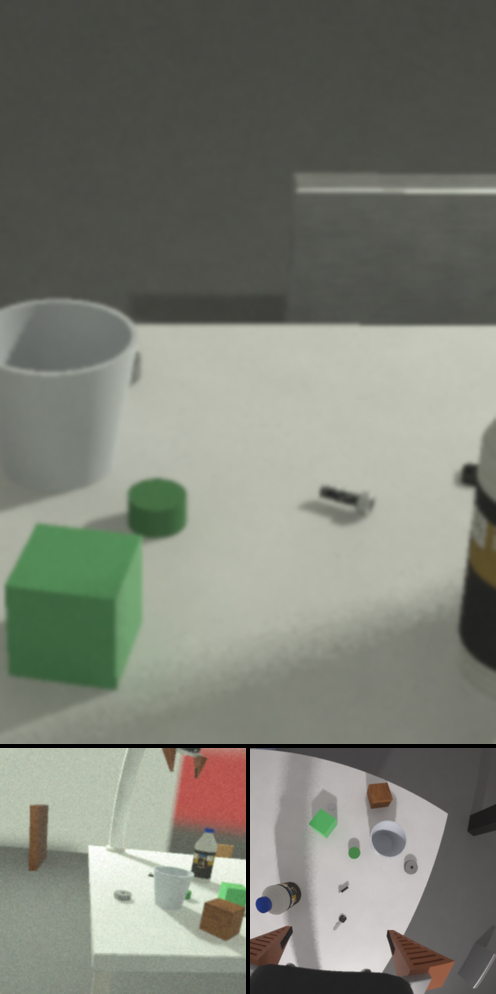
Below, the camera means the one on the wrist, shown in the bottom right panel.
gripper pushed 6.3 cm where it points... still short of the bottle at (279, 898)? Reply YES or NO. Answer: YES.
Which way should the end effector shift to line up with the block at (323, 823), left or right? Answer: Left.
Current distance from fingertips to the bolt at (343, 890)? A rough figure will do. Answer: About 29 cm.
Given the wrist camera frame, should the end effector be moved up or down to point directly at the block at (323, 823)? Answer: Up.
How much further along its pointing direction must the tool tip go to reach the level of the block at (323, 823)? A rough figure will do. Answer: About 27 cm.
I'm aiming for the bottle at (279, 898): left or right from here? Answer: Left.
